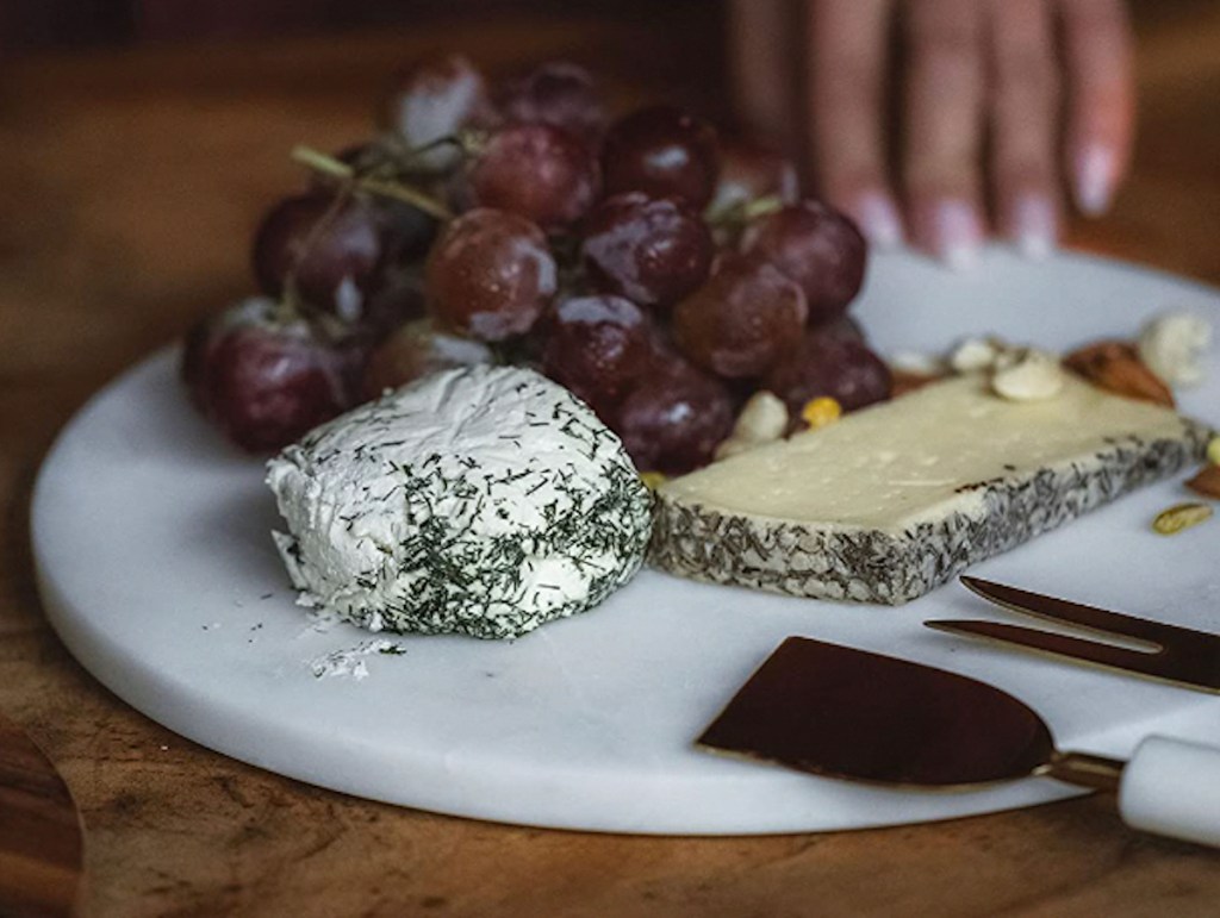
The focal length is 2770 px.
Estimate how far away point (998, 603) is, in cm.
44.5
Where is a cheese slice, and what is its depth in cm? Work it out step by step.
Pixel: (914, 488)
Edge pixels: (655, 547), (1207, 429)
Size in pixels = √((1207 − 655)² + (547 − 429)²) = 564 px
True size ≈ 9.5 cm
Distance from the camera = focal length × true size / size in pixels = 2770 × 9.5 / 564 = 46.7 cm
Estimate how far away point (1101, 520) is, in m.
0.48
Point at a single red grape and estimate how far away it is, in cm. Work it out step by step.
Pixel: (267, 374)
Edge pixels: (185, 362), (358, 389)
Size in pixels = √((358 − 185)² + (389 − 362)²) = 175 px
True size ≈ 3.2 cm
Distance from the camera = focal length × true size / size in pixels = 2770 × 3.2 / 175 = 50.7 cm
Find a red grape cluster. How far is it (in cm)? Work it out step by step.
Pixel: (545, 272)
Edge pixels: (188, 341), (861, 267)
Size in pixels = √((861 − 188)² + (341 − 267)²) = 677 px
True size ≈ 12.5 cm
Distance from the camera = focal length × true size / size in pixels = 2770 × 12.5 / 677 = 51.1 cm
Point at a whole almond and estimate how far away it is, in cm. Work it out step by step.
Pixel: (1119, 372)
Edge pixels: (1072, 351), (1172, 397)
Size in pixels = √((1172 − 1072)² + (397 − 351)²) = 110 px
True size ≈ 2.1 cm
Distance from the camera = focal length × true size / size in pixels = 2770 × 2.1 / 110 = 52.9 cm
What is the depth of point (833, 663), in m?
0.42
